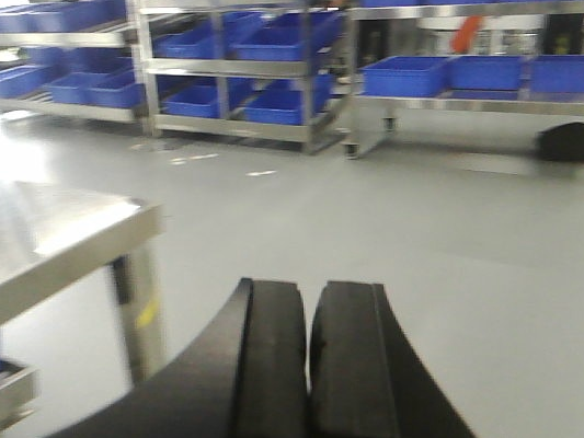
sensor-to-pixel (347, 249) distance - 2.16 meters
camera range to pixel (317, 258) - 2.09 meters
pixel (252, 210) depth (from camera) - 2.58 meters
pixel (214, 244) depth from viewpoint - 2.28 meters
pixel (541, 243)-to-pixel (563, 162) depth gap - 0.82 meters
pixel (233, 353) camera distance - 0.09 meters
